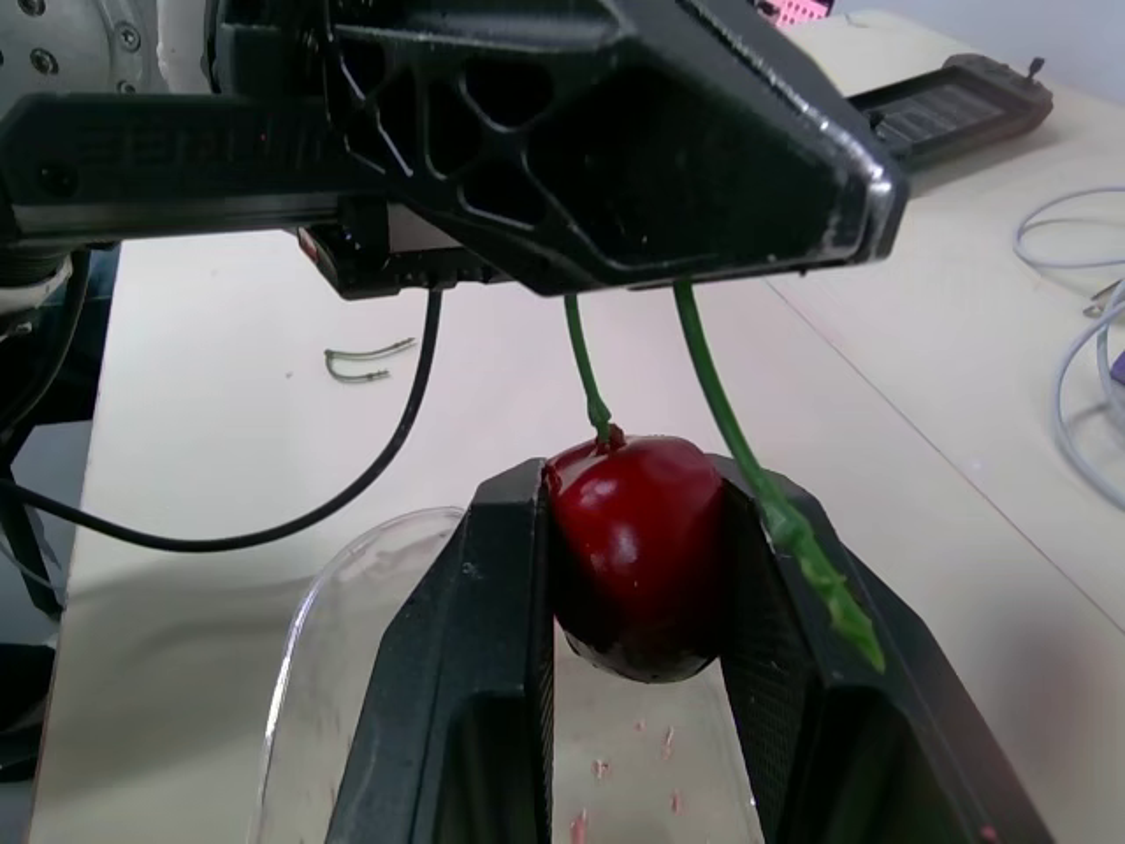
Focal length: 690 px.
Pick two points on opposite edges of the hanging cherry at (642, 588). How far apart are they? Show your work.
Real span: about 2.9 cm
Edges: (634, 439), (647, 681)
Span in pixels = sqrt((647 - 634)^2 + (681 - 439)^2) = 242 px
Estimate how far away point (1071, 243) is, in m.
0.429
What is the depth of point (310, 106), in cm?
9.0
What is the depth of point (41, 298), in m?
0.222
